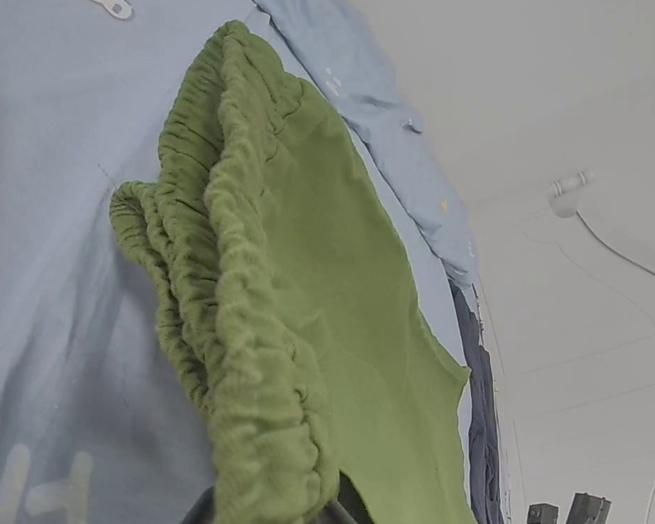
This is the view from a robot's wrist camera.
What's the depth to point (64, 211) (centimetres)? Leave out the unit.
Answer:
10.7
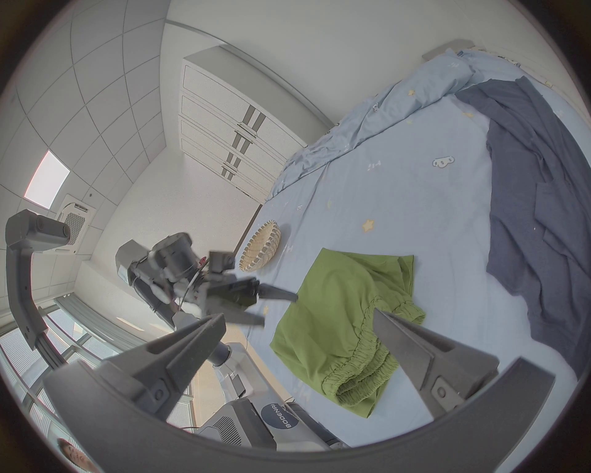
What's the depth to point (175, 114) (centimetres)? Leave out the unit.
Answer:
194.4
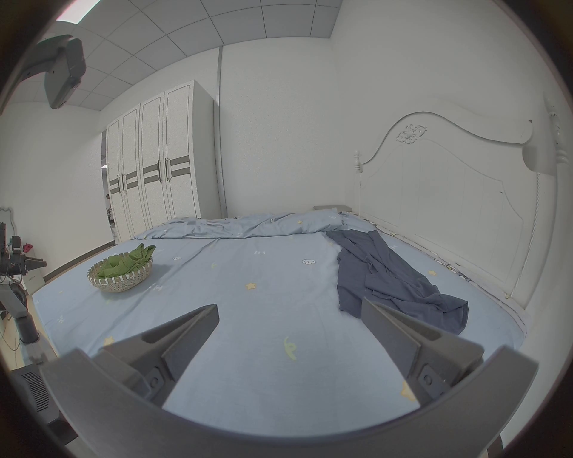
What's the depth to point (165, 249) (centimetres)? Leave out the unit.
Answer:
74.9
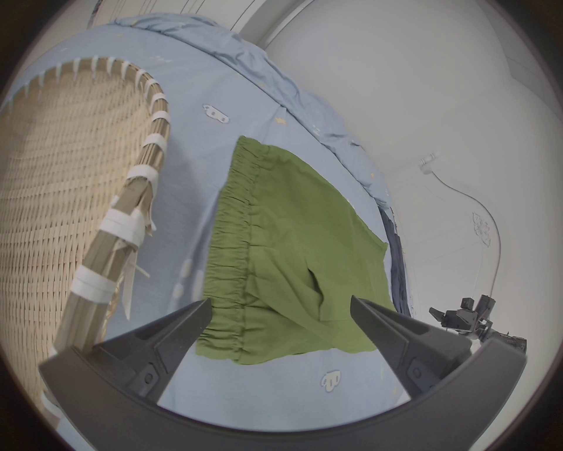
What's the depth to point (229, 294) (centimetres)? Leave out the unit.
Answer:
9.8
